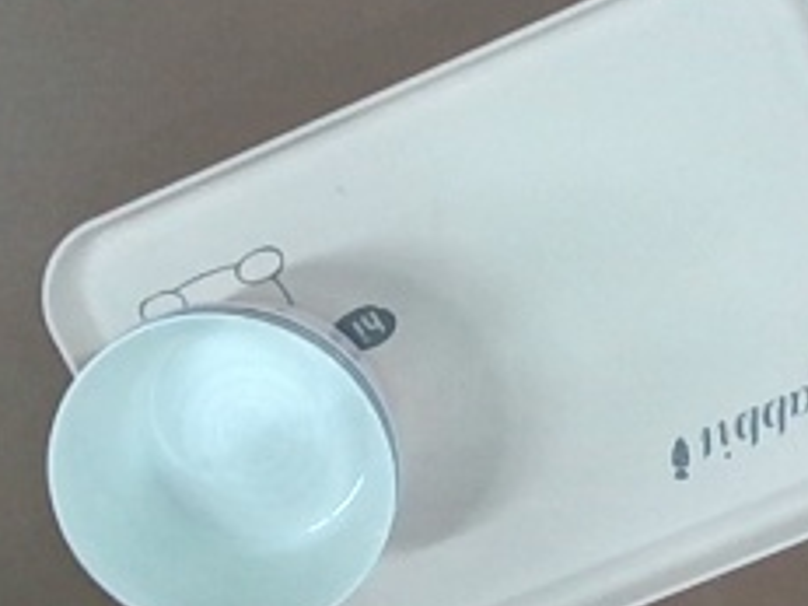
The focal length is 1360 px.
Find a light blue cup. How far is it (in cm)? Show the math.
Pixel: (222, 450)
Endpoints: (50, 472), (397, 472)
Size in the image = 397 − 50 = 347 px
Actual size ≈ 11.7 cm
Depth = focal length × actual size ÷ size in the image = 1360 × 11.7 ÷ 347 = 45.9 cm
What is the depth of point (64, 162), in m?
0.50
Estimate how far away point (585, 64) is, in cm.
48.5
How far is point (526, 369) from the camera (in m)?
0.51
